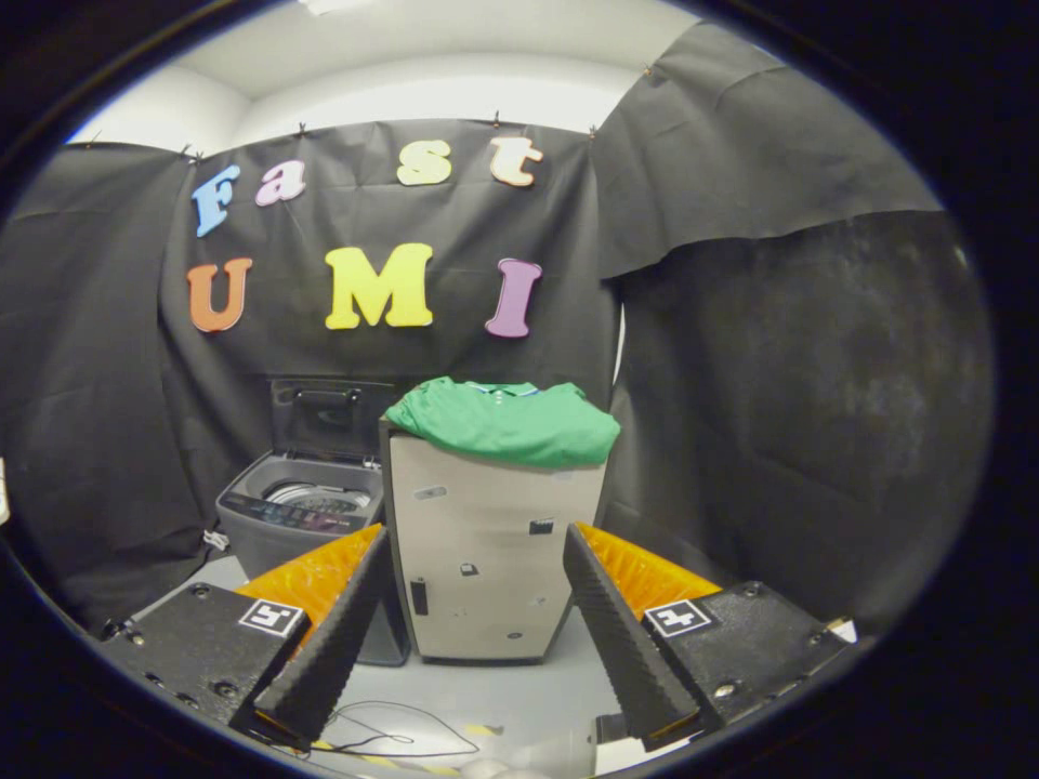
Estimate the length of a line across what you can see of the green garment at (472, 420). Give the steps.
True size ~ 36.1 cm
Opposite edges: (386, 416), (619, 429)
Size in the image = sqrt((619 - 386)**2 + (429 - 416)**2) = 233 px
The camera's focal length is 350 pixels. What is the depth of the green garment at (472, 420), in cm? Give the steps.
Distance from the camera = focal length * true size / size in the image = 350 * 36.1 / 233 = 54.2 cm
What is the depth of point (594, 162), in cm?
91.7
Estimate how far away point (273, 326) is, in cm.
102.3
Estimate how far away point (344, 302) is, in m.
1.029
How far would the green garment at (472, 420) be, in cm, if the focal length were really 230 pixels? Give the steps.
Distance from the camera = focal length * true size / size in the image = 230 * 36.1 / 233 = 35.6 cm
